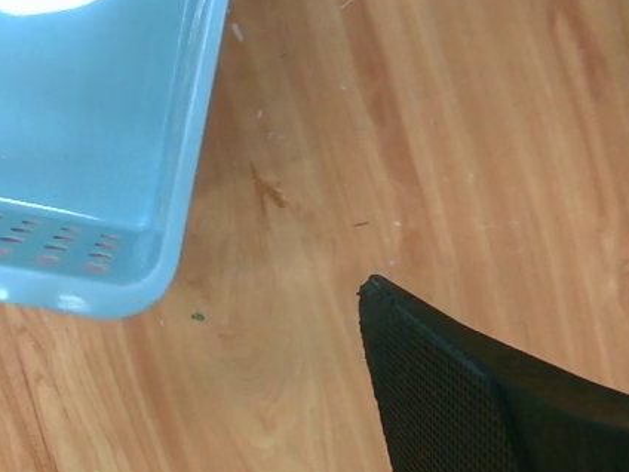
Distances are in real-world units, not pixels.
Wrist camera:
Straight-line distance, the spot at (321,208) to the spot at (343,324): 56 mm.
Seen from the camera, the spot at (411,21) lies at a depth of 302 mm.
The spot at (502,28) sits 311 mm from the camera.
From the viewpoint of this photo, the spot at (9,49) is 247 mm away.
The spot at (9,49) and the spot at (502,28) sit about 223 mm from each other.
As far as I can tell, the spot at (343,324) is 313 mm from the camera.
